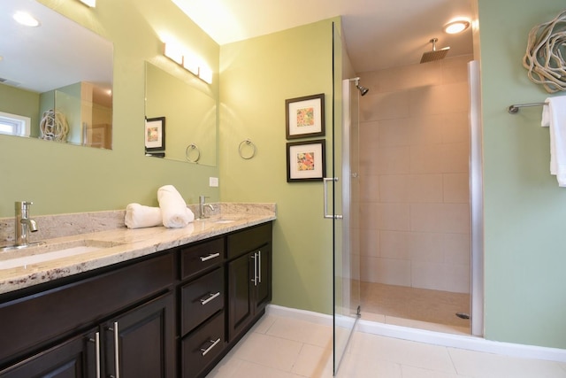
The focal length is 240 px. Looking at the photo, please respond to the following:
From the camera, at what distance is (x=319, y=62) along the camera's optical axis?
2.08m

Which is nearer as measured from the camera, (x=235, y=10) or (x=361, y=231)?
(x=235, y=10)

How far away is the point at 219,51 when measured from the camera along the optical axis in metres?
2.43

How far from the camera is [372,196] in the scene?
2.95m

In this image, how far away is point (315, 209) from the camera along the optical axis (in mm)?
2092

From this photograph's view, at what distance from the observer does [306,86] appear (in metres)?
2.12

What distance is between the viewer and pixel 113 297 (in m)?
0.87

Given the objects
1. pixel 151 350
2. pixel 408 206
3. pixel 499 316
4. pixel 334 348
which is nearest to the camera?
pixel 151 350

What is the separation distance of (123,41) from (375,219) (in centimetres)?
288

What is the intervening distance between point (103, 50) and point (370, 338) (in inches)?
104

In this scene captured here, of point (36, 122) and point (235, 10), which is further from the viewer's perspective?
point (235, 10)

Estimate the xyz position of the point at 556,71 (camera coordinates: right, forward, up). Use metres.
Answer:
(1.71, 1.50, 0.74)

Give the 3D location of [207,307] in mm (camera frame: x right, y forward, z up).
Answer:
(-426, 1352, -668)

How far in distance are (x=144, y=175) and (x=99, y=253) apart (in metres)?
0.89

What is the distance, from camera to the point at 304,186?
2125 mm

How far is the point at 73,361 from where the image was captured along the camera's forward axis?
76cm

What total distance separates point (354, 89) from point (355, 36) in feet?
1.96

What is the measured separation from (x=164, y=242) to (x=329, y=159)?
56.4 inches

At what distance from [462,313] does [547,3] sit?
240 centimetres

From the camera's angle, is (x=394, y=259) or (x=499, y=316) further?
(x=394, y=259)

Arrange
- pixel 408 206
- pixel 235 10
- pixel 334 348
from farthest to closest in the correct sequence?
pixel 408 206 → pixel 235 10 → pixel 334 348

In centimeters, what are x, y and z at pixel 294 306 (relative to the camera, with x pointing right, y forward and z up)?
(11, 214, -105)

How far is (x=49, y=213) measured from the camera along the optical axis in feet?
3.82
